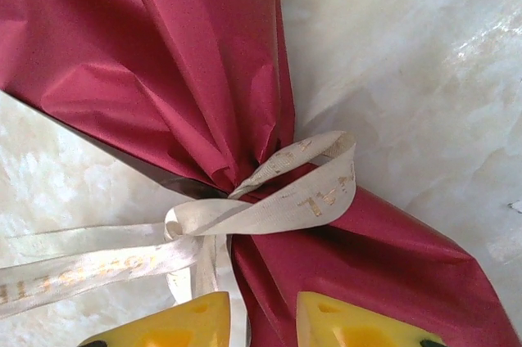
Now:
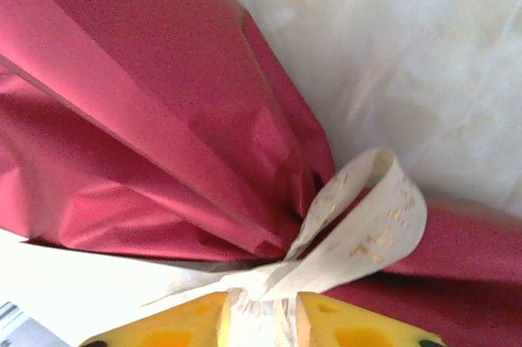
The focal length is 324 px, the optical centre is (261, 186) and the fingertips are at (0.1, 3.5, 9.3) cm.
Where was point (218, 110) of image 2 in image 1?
[240, 44]
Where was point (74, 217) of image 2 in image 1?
[65, 85]
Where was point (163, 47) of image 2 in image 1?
out of view
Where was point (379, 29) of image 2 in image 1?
[361, 53]
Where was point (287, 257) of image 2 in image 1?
[235, 191]
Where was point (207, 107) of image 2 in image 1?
[234, 39]
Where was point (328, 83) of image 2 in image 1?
[311, 78]
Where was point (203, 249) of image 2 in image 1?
[169, 159]
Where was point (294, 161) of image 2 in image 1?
[272, 116]
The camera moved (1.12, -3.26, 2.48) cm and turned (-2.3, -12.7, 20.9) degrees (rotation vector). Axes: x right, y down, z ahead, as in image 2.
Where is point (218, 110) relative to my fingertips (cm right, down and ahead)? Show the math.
In image 1: (240, 44)
Lens distortion: small
With the camera's turn undone = (240, 44) rotated by (2.3, 12.7, -20.9) degrees = (258, 34)
Shift in y = 34 - 110 = -76 px
Pixels from centre = 34 - 186 = -152 px
Depth = (focal length · move down - pixels from centre · move ahead) / shift = (324 · (-3.26) - (-152) · 2.48) / (-76) = (-1056.24 - (-376.96)) / (-76) = -679.28 / (-76) = 8.9 cm
Right of the camera = (x - centre x) · depth / focal length = (218 - 261) · 8.9 / 324 = -1.2 cm
Down from the camera = (y - centre y) · depth / focal length = (110 - 186) · 8.9 / 324 = -2.1 cm
From the fingertips = (right, down, depth) - fingertips = (-1.2, -2.1, 8.9) - (0.1, 3.5, 9.3) = (-1.3, -5.6, -0.4) cm
Would the fingertips close on that exact spot? no
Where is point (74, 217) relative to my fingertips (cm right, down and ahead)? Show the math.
In image 1: (65, 85)
Lens distortion: small
With the camera's turn undone = (65, 85) rotated by (2.3, 12.7, -20.9) degrees = (128, 140)
Shift in y = 140 - 217 = -77 px
Pixels from centre = 140 - 186 = -46 px
Depth = (focal length · move down - pixels from centre · move ahead) / shift = (324 · (-3.26) - (-46) · 2.48) / (-77) = (-1056.24 - (-114.08)) / (-77) = -942.16 / (-77) = 12.2 cm
Right of the camera = (x - centre x) · depth / focal length = (74 - 261) · 12.2 / 324 = -7.0 cm
Down from the camera = (y - centre y) · depth / focal length = (217 - 186) · 12.2 / 324 = 1.2 cm
From the fingertips = (right, down, depth) - fingertips = (-7.0, 1.2, 12.2) - (0.1, 3.5, 9.3) = (-7.1, -2.3, 2.9) cm
Would the fingertips close on that exact spot? no
